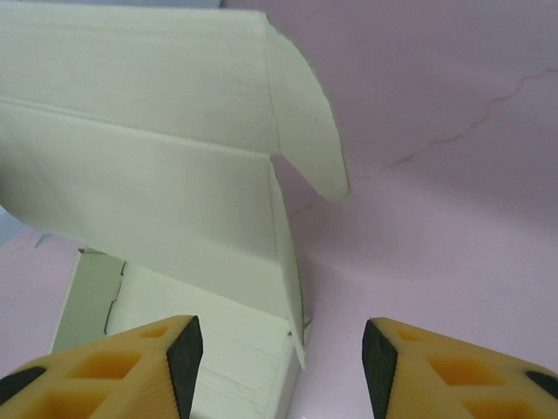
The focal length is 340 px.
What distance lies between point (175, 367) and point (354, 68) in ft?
0.658

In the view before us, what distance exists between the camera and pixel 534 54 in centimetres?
18.5

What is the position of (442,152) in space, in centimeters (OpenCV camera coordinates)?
(9.4, -3.3, 19.5)

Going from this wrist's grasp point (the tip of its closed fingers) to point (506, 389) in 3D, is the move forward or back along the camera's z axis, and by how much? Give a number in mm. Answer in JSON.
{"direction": "back", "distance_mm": 36}

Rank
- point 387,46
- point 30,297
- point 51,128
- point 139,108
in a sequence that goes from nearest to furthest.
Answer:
point 139,108 < point 51,128 < point 387,46 < point 30,297

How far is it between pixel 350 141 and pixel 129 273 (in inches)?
7.28

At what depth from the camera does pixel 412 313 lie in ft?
0.630

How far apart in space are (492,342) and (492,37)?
0.168m

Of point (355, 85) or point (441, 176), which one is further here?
point (355, 85)

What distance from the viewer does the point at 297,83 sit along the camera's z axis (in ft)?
0.268

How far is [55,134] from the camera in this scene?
140 millimetres

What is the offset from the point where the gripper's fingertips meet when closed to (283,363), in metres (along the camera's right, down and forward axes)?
(0.003, 0.061, 0.116)

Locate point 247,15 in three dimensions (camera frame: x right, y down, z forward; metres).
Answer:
(-0.007, -0.043, 0.075)

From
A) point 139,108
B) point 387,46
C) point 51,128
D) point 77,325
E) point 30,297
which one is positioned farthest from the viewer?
point 30,297

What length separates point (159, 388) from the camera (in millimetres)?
66

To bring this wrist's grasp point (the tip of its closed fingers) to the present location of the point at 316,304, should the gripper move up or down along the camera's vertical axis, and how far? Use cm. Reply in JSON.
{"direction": "down", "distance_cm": 2.4}

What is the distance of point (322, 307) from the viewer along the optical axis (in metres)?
0.208

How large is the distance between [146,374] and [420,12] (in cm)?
23.5

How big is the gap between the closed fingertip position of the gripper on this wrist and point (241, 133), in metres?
0.057

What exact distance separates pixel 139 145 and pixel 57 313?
0.223 metres

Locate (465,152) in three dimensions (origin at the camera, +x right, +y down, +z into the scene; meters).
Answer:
(0.106, -0.032, 0.191)

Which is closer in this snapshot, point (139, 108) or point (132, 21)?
point (132, 21)

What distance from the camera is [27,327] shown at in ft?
0.924

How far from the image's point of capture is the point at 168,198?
14.1 centimetres

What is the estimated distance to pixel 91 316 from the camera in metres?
0.241

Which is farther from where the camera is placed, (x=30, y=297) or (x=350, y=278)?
(x=30, y=297)

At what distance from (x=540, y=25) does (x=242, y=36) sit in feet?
0.639
